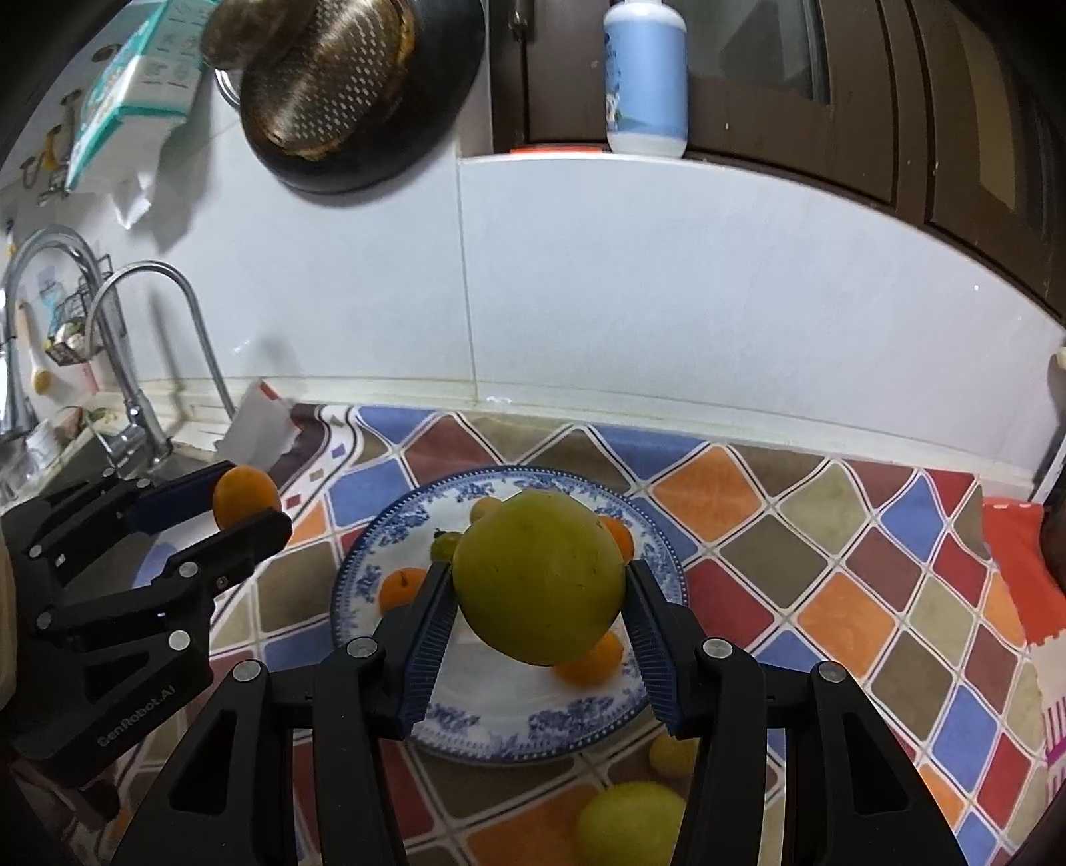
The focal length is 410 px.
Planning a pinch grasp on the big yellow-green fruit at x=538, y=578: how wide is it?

Around 4.4 cm, I'd say.

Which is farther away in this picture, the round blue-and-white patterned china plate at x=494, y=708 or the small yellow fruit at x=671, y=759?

The round blue-and-white patterned china plate is more distant.

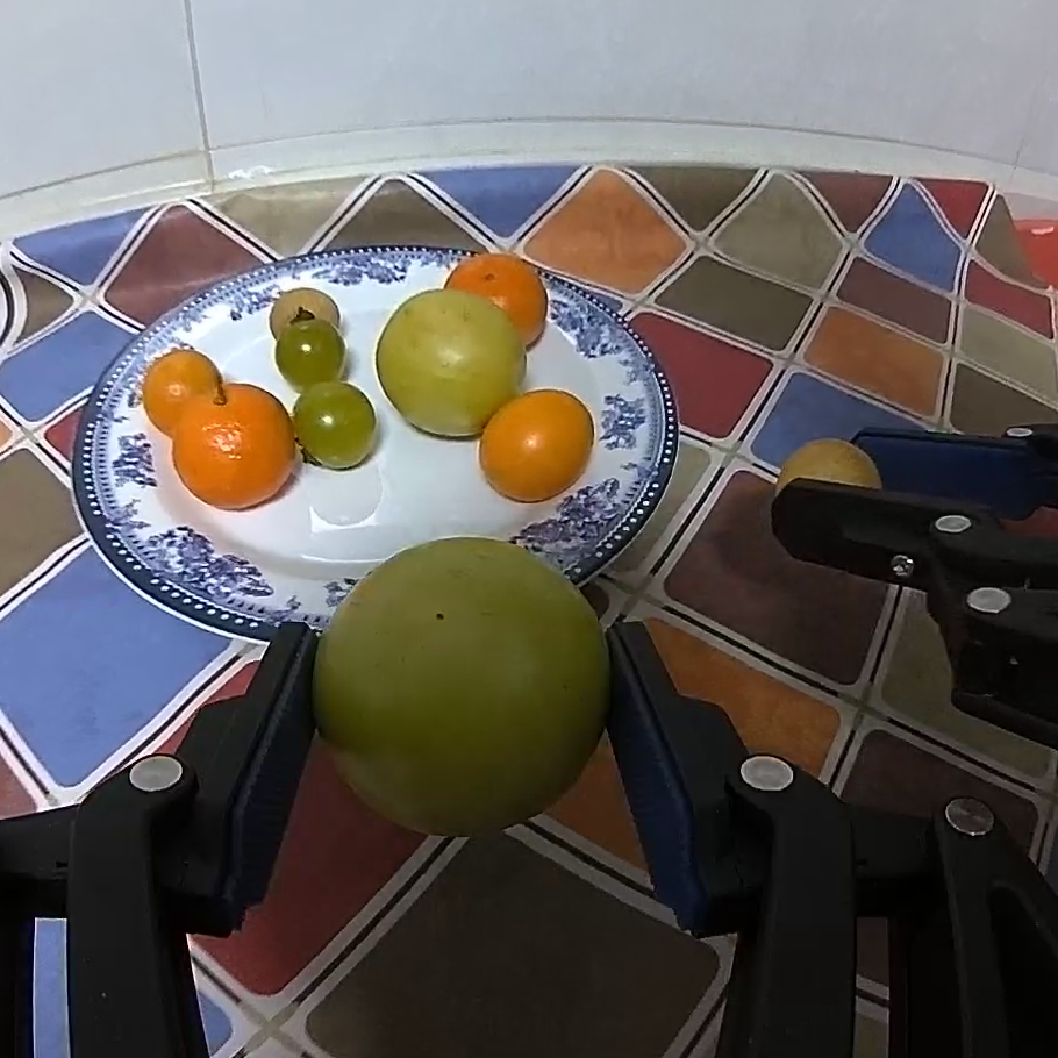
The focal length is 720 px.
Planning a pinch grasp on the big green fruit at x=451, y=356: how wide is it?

Around 4.6 cm, I'd say.

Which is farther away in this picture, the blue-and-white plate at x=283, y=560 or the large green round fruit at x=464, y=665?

The blue-and-white plate is more distant.

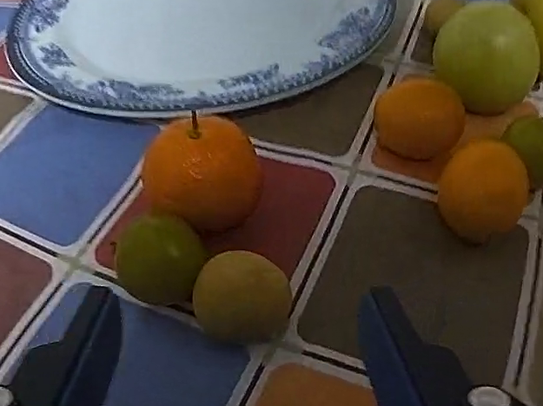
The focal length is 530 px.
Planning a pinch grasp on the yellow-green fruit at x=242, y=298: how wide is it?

Around 2.8 cm, I'd say.

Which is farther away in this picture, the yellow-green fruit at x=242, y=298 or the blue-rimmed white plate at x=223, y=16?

The blue-rimmed white plate is more distant.

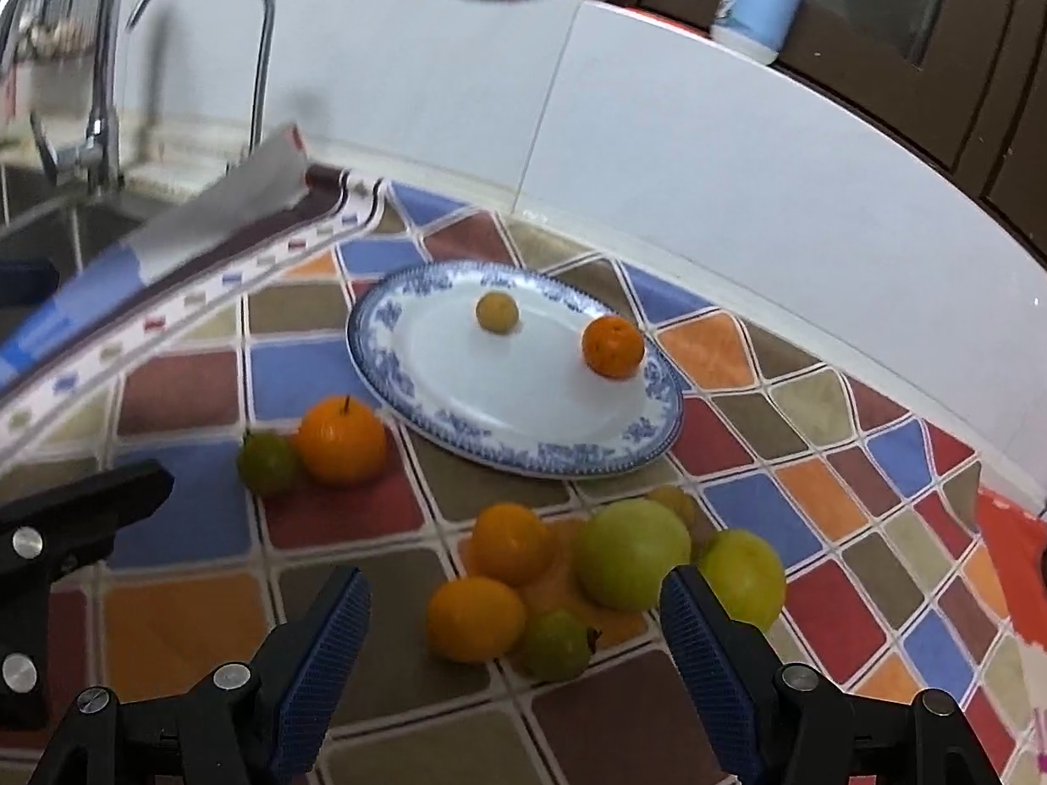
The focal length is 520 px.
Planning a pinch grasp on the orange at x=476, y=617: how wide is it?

Around 3.5 cm, I'd say.

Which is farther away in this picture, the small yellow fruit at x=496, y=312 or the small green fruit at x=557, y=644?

The small yellow fruit is more distant.

